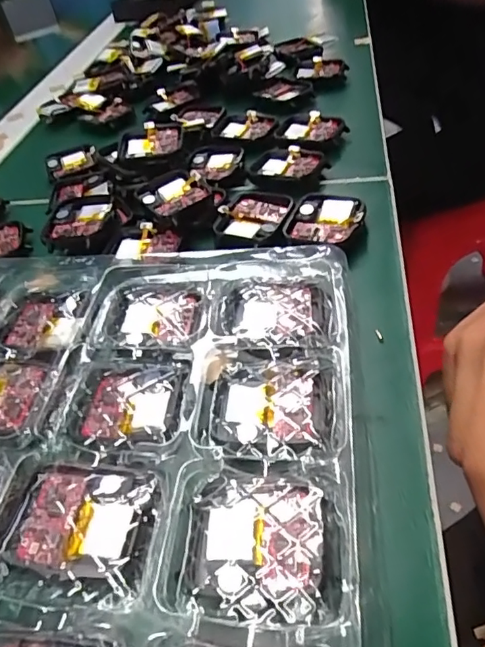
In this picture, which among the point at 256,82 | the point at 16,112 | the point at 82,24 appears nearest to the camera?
the point at 256,82

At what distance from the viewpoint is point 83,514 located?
173mm

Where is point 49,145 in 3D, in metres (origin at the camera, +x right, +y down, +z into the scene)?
(-0.158, -0.145, 0.419)

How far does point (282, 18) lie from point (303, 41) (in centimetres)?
46.3

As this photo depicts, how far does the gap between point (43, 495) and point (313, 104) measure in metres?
0.341

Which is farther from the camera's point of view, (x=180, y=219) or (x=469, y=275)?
(x=469, y=275)

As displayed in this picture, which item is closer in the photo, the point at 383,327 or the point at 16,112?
the point at 383,327

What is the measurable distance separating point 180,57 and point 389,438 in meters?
0.405

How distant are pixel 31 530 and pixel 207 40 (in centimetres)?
45.8

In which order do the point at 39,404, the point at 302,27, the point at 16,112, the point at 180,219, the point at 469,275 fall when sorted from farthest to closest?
1. the point at 469,275
2. the point at 302,27
3. the point at 16,112
4. the point at 180,219
5. the point at 39,404

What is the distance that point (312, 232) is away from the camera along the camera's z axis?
0.872 ft

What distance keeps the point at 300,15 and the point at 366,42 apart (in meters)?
0.487

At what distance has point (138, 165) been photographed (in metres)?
0.319

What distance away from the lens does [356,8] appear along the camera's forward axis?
586 mm

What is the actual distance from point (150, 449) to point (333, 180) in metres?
0.207

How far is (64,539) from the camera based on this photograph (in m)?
0.166

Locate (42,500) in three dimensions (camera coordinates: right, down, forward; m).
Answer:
(-0.068, 0.060, 0.173)

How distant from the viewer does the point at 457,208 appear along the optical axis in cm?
79.1

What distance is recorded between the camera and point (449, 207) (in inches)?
31.08

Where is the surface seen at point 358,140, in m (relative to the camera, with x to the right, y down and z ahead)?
(0.079, -0.124, 0.347)

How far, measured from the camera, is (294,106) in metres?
0.386

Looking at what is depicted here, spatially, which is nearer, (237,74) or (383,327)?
(383,327)

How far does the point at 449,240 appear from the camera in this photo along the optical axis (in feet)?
2.662
